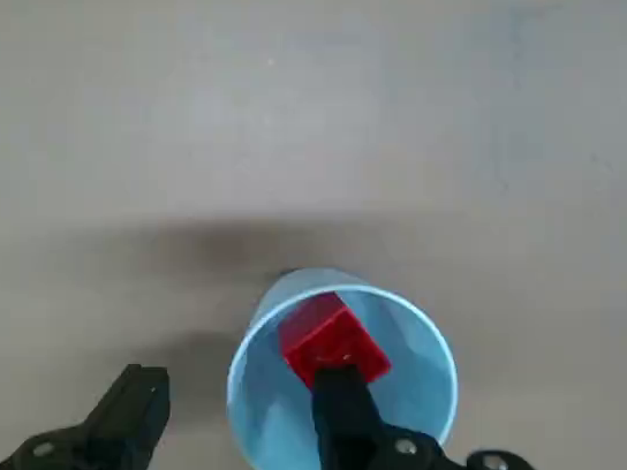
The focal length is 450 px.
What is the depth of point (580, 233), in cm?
22.5
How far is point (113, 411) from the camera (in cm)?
11.1
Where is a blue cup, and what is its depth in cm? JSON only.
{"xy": [270, 410], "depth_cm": 17.9}
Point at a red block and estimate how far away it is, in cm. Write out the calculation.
Position in the image: (320, 335)
Edge pixels: (297, 373), (360, 325)
Apparent size = sqrt((360 - 297)^2 + (373 - 325)^2) = 79 px
Real size ≈ 3.1 cm
Distance from the camera = focal length * real size / apparent size = 450 * 3.1 / 79 = 17.7 cm
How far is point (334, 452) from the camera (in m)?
0.10
